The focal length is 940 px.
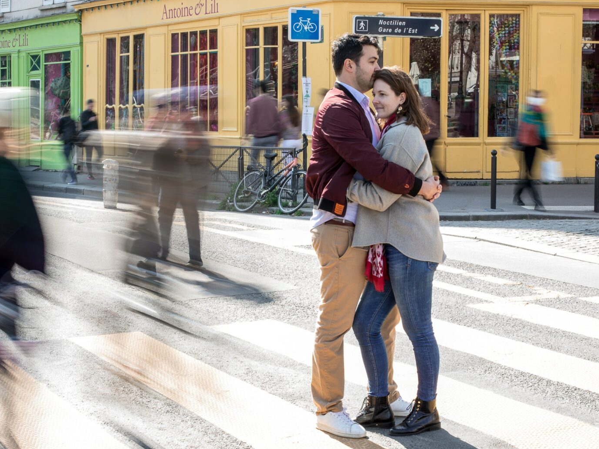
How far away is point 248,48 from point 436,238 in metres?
17.5

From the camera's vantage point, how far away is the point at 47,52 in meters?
28.9

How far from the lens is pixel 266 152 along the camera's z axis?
16.3m

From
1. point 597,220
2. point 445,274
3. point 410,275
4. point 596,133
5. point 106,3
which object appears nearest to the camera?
point 410,275

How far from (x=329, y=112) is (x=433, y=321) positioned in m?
3.31

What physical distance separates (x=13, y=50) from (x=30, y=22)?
63.4 inches

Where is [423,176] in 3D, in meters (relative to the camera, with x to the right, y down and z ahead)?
(0.62, -0.24, 4.70)

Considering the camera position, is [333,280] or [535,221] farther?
[535,221]

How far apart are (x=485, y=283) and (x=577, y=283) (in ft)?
2.98

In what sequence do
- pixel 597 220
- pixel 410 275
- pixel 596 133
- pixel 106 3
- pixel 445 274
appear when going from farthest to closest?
pixel 106 3
pixel 596 133
pixel 597 220
pixel 445 274
pixel 410 275

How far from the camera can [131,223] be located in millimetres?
6897

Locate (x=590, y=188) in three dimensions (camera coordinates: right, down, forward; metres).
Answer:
(5.84, -0.73, 18.85)

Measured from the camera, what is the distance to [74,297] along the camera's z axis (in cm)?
823

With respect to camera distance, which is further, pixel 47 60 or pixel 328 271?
pixel 47 60

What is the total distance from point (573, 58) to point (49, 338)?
50.3ft

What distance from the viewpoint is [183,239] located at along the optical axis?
7.63 meters

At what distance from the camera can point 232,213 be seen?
15.8m

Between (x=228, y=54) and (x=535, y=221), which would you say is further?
(x=228, y=54)

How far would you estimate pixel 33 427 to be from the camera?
16.1 feet

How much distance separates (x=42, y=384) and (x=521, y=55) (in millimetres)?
15759

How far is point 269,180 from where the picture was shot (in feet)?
51.9

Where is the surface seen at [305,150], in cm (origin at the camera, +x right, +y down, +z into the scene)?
(10, -128, 1618)

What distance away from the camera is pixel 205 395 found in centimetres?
551
